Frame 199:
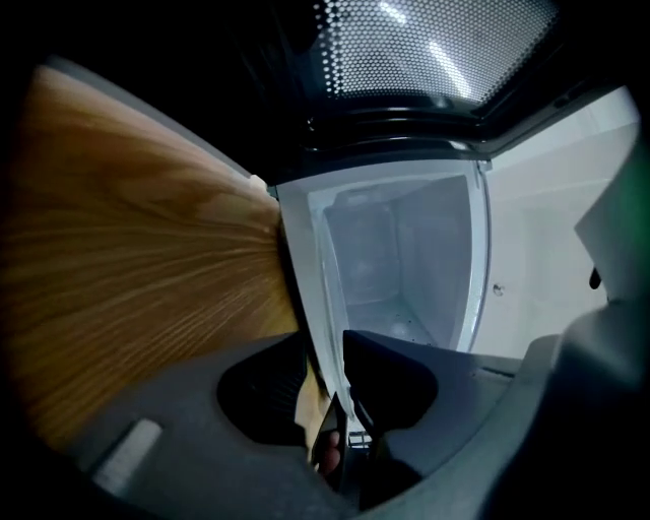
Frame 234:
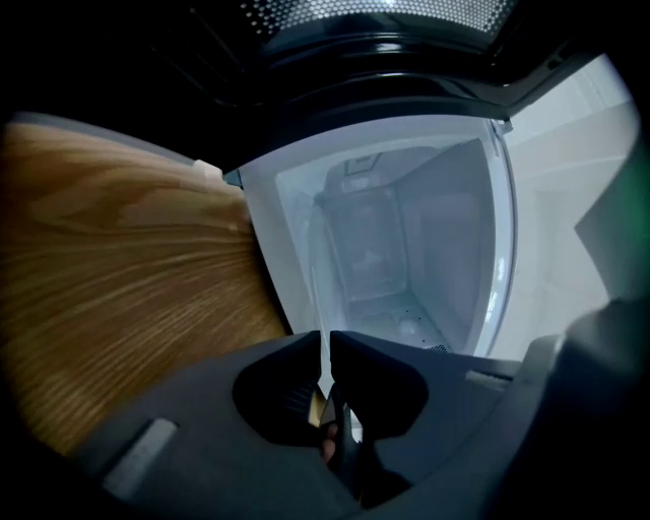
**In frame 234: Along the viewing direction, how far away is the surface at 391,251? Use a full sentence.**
The surface at 391,251 appears at a camera distance of 334 mm.

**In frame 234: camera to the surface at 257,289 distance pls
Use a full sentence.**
The surface at 257,289 appears at a camera distance of 114 mm.

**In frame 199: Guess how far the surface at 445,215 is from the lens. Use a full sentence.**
Seen from the camera, the surface at 445,215 lies at a depth of 170 mm.

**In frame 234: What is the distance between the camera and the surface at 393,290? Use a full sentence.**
Measured from the camera, the surface at 393,290 is 337 mm away.

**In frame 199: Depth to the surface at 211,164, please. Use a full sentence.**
The distance from the camera to the surface at 211,164 is 67 mm.

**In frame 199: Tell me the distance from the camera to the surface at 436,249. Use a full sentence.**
The estimated depth of the surface at 436,249 from the camera is 209 mm.

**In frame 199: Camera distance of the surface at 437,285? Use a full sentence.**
The distance from the camera to the surface at 437,285 is 214 mm.

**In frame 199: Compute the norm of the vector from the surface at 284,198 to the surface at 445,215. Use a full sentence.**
The vector from the surface at 284,198 to the surface at 445,215 has a length of 201 mm.

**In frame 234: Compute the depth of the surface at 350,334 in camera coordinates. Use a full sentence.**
From where the picture was taken, the surface at 350,334 is about 92 mm away.

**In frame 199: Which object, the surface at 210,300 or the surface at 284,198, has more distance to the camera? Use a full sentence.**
Measured from the camera, the farther of the surface at 210,300 and the surface at 284,198 is the surface at 284,198.

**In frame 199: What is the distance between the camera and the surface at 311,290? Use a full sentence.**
The surface at 311,290 sits 141 mm from the camera.

